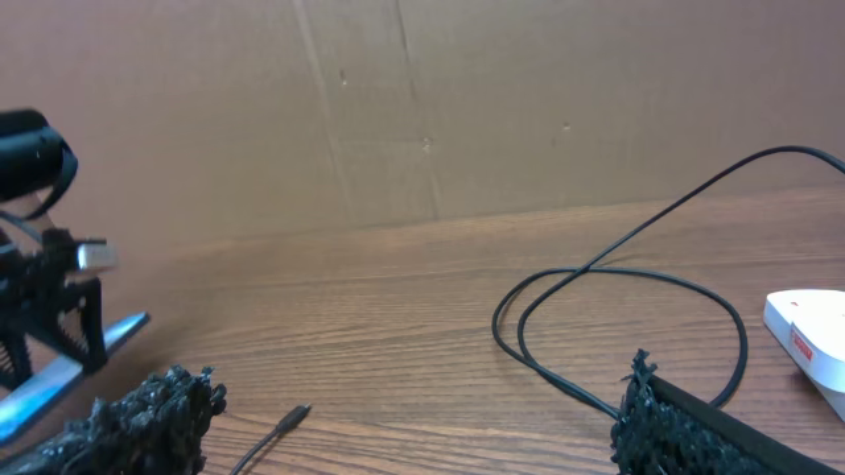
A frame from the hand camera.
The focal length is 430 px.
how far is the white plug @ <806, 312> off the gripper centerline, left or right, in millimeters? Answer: 276mm to the right
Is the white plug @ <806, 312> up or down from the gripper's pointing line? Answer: down
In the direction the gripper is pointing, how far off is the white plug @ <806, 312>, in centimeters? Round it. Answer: 18cm
